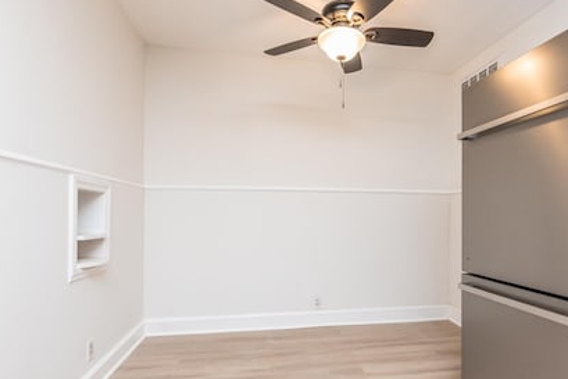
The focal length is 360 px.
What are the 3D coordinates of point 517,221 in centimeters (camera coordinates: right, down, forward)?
(104, 14, 148)

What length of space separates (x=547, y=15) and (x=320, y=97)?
6.02ft

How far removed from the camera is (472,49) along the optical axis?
3023 mm

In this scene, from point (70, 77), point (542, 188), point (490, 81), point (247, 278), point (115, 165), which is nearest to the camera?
point (542, 188)

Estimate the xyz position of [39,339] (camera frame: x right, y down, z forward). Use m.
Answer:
(-1.03, 0.65, 1.64)

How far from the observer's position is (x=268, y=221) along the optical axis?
3.33 meters

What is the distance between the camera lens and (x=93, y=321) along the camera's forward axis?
2190mm

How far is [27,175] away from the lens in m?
1.63

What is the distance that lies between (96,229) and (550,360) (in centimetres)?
250

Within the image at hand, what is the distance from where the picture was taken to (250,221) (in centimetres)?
332

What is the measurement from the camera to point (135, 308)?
2971 mm

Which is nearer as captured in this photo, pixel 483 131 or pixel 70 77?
pixel 483 131

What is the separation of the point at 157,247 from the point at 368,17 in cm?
245

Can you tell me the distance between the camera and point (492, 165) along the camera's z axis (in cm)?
167

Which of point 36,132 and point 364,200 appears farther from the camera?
point 364,200

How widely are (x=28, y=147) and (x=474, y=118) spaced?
205 centimetres

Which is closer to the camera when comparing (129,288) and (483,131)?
(483,131)

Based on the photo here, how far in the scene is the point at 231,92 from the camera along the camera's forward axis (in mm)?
3394

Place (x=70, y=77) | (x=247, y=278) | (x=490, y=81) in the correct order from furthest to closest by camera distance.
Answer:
(x=247, y=278)
(x=70, y=77)
(x=490, y=81)

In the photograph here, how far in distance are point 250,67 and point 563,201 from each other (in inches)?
110

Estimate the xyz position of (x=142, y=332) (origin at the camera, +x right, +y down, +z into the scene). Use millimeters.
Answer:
(-1159, 1211, 3088)

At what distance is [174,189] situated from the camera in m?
3.31

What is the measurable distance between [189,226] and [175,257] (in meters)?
0.29
